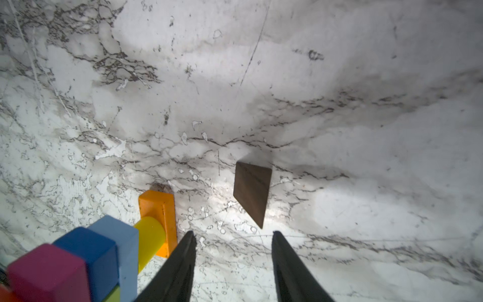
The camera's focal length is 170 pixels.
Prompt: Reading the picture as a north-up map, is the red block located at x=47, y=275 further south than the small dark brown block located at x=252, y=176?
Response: yes

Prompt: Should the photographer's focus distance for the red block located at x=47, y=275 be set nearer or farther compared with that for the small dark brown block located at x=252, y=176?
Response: nearer

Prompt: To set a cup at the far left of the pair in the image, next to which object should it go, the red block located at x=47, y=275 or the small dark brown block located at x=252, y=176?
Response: the red block

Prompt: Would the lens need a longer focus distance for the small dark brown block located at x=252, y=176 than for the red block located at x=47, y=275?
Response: yes

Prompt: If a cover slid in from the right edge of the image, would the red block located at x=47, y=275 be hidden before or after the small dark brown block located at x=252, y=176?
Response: after

